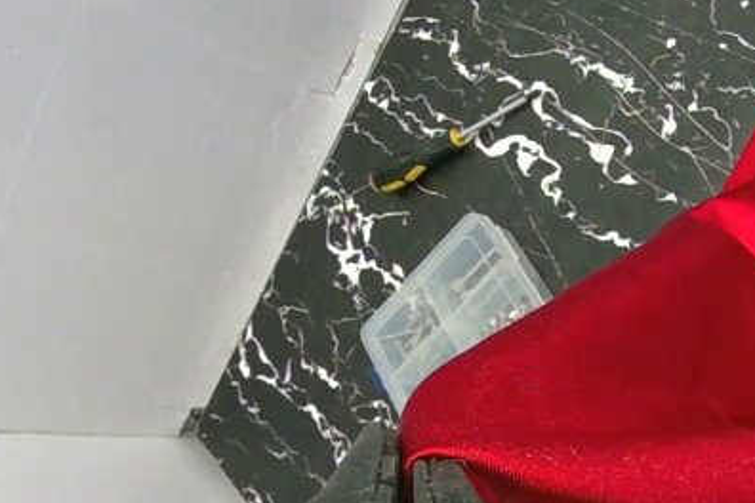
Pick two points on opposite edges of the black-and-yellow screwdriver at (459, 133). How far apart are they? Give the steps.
Physical span ~ 14.4 cm
Opposite edges: (375, 187), (530, 89)
Span in the image = sqrt((530 - 375)**2 + (187 - 89)**2) = 183 px
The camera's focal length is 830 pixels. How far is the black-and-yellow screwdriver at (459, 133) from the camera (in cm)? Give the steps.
Depth = focal length * physical span / span in the image = 830 * 14.4 / 183 = 65.3 cm
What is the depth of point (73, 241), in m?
0.668
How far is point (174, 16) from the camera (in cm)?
62.1
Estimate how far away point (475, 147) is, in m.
0.624
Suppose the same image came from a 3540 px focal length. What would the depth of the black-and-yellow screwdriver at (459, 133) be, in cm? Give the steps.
Depth = focal length * physical span / span in the image = 3540 * 14.4 / 183 = 278.6 cm
